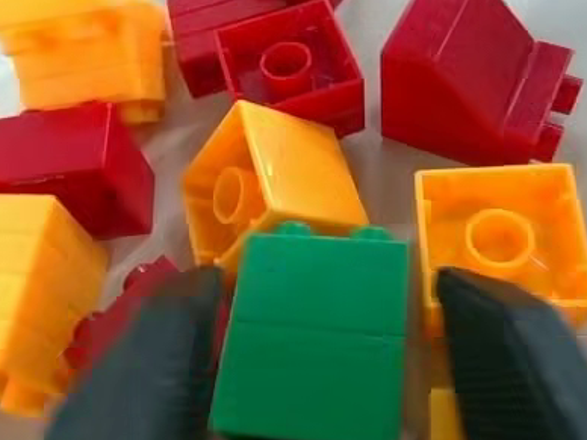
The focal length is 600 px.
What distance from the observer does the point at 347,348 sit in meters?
0.095

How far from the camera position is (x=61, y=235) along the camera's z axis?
0.421 ft

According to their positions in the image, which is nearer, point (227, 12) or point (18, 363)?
point (18, 363)

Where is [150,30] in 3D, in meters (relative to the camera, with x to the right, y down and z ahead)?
(-0.038, -0.050, 0.159)

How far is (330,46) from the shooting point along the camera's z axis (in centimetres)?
15.1

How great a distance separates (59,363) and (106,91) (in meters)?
0.069

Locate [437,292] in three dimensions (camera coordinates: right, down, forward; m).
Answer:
(0.026, 0.013, 0.106)

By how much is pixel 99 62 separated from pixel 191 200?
0.043 metres

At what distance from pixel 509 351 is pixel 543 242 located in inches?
1.68

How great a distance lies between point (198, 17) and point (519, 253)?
10.6cm

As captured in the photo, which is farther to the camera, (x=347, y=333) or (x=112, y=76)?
(x=112, y=76)

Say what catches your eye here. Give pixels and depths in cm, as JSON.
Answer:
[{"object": "block", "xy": [315, 343], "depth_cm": 9.6}]

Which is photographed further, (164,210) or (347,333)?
(164,210)

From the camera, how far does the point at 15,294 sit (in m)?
0.114

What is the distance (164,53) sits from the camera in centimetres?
17.9

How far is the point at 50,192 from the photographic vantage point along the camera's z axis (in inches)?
5.37

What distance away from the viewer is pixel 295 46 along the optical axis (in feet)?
0.481

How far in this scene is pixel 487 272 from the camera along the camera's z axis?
10.9cm
